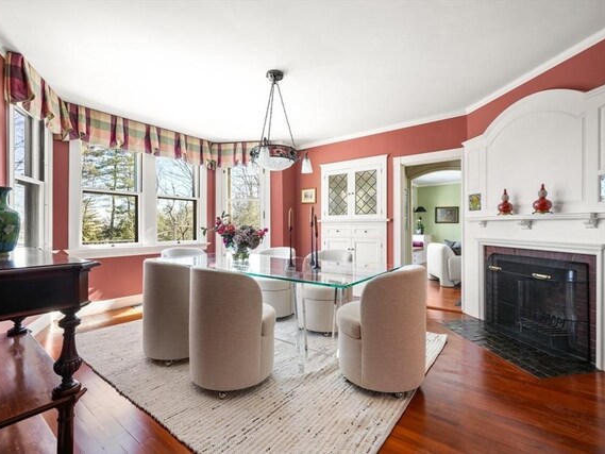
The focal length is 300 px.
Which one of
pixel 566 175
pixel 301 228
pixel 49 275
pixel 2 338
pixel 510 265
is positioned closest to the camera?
pixel 49 275

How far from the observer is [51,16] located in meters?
2.02

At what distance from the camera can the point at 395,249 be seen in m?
4.31

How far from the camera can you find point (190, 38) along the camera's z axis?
226cm

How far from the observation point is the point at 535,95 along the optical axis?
110 inches

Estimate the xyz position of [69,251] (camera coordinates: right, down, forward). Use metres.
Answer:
(-2.79, 0.29, 3.56)

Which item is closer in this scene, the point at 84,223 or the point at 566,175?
the point at 566,175

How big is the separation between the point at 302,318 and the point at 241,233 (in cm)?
112

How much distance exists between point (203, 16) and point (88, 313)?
11.8 feet

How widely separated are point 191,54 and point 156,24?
0.38 m

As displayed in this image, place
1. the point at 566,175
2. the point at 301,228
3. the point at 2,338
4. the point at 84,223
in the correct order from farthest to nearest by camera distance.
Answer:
1. the point at 301,228
2. the point at 84,223
3. the point at 566,175
4. the point at 2,338

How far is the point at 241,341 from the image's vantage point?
6.20 feet

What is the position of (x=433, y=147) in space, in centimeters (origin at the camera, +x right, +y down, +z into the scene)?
(172, -105, 396)

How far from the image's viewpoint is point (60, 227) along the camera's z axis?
3490 millimetres

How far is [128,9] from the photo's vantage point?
1942mm

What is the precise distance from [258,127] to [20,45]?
254 centimetres

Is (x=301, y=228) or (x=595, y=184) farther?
(x=301, y=228)

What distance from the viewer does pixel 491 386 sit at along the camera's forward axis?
210 cm

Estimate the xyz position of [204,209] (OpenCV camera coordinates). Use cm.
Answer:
(-161, -28, 490)

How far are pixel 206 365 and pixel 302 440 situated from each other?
0.74 m

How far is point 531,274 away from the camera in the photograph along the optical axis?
287 cm

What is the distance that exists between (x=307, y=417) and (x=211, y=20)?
2.65 m

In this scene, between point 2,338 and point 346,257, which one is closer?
point 2,338
